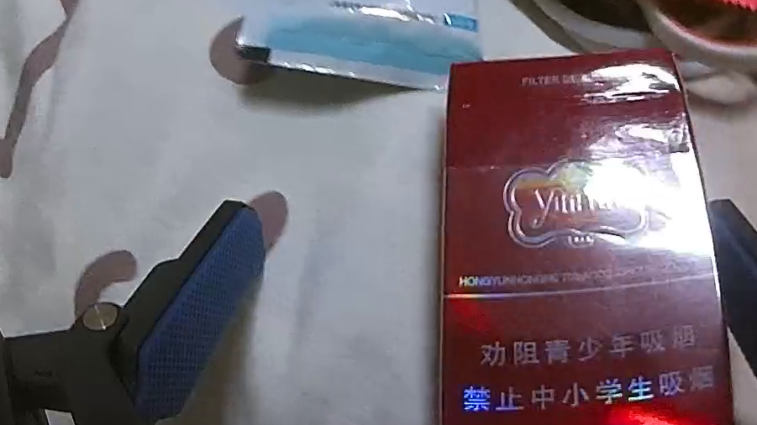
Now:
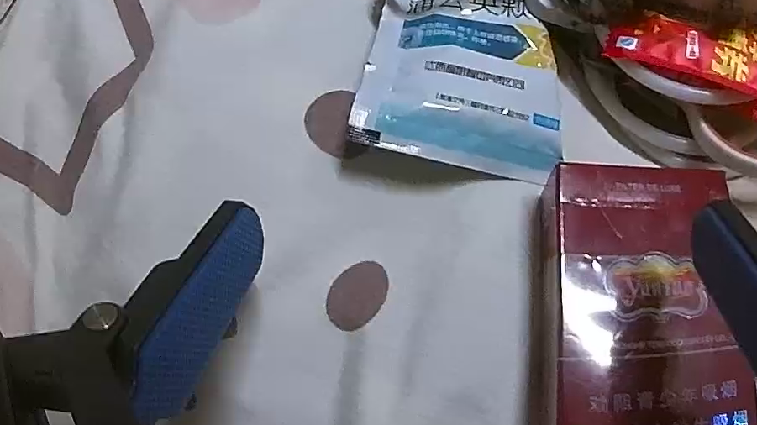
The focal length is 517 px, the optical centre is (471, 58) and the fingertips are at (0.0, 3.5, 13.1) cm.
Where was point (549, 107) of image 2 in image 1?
[464, 6]
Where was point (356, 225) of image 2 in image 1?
[258, 154]
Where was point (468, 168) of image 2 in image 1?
[370, 80]
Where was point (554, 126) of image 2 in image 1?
[471, 26]
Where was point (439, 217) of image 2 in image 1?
[343, 138]
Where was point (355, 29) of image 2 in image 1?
out of view
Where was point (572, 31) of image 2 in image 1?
out of view
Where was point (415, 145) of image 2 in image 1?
[309, 59]
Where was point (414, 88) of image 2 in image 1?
out of view
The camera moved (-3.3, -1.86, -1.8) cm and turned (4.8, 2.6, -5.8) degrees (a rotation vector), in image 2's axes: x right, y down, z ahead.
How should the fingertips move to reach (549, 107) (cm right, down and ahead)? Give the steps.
Same point in image 1: (464, 6)
Lens distortion: small
Without the rotation = (464, 6) rotated by (-4.8, -2.6, 5.8) degrees = (444, 48)
Parallax in x = 444 - 549 = -105 px
Pixels from centre = 444 - 471 = -27 px
Depth = (focal length * move right - pixels from centre * move ahead) / parallax = (517 * (-3.3) - (-27) * (-1.8)) / (-105) = (-1706.1 - 48.6) / (-105) = -1754.7 / (-105) = 16.7 cm
Right of the camera = (x - centre x) * depth / focal length = (549 - 471) * 16.7 / 517 = 2.5 cm
Down from the camera = (y - centre y) * depth / focal length = (107 - 58) * 16.7 / 517 = 1.6 cm
Offset = (right, down, depth) - fingertips = (2.5, 1.6, 16.7) - (0.0, 3.5, 13.1) = (2.5, -1.9, 3.6) cm
Between the fingers? no
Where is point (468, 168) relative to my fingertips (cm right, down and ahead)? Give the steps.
Same point in image 1: (370, 80)
Lens distortion: small
Without the rotation = (370, 80) rotated by (-4.8, -2.6, 5.8) degrees = (341, 112)
Parallax in x = 341 - 468 = -127 px
Pixels from centre = 341 - 471 = -130 px
Depth = (focal length * move right - pixels from centre * move ahead) / parallax = (517 * (-3.3) - (-130) * (-1.8)) / (-127) = (-1706.1 - 234) / (-127) = -1940.1 / (-127) = 15.3 cm
Right of the camera = (x - centre x) * depth / focal length = (468 - 471) * 15.3 / 517 = -0.1 cm
Down from the camera = (y - centre y) * depth / focal length = (168 - 58) * 15.3 / 517 = 3.3 cm
Offset = (right, down, depth) - fingertips = (-0.1, 3.3, 15.3) - (0.0, 3.5, 13.1) = (-0.1, -0.2, 2.2) cm
Between the fingers? no
